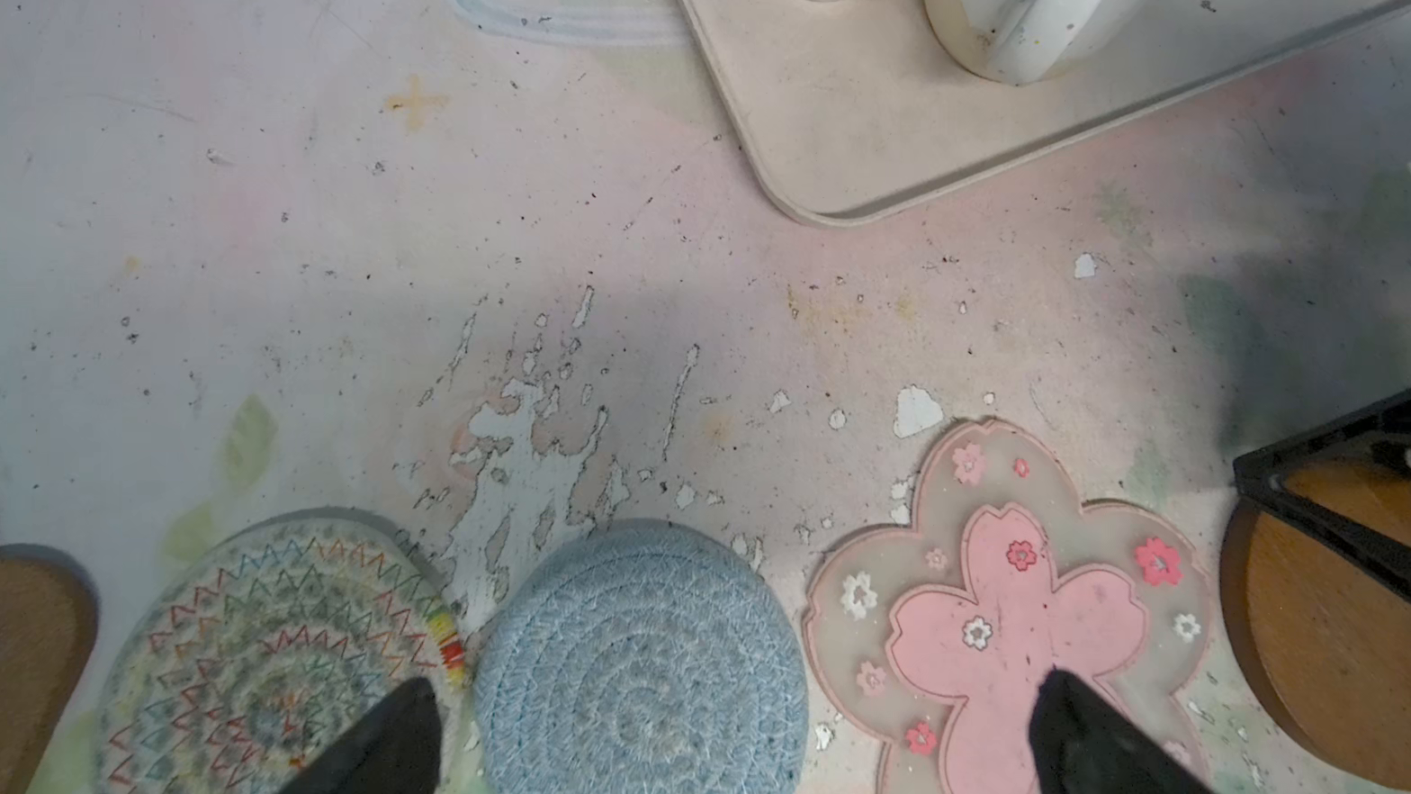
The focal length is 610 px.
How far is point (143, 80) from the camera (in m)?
0.233
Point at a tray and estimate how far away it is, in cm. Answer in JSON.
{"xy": [873, 126], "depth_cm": 26.3}
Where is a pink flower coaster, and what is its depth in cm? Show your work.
Pixel: (1022, 583)
Endpoints: (831, 698), (1193, 556)
Apparent size = sqrt((1193 - 831)**2 + (698 - 556)**2) = 389 px
Real size ~ 15.2 cm
Depth = focal length * real size / apparent size = 610 * 15.2 / 389 = 23.8 cm
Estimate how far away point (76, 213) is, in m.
0.219
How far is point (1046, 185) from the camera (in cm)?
26.9
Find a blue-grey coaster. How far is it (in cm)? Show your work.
Pixel: (639, 685)
Endpoints: (475, 681), (804, 681)
Apparent size = 804 - 475 = 329 px
Real size ~ 10.8 cm
Depth = focal length * real size / apparent size = 610 * 10.8 / 329 = 20.0 cm
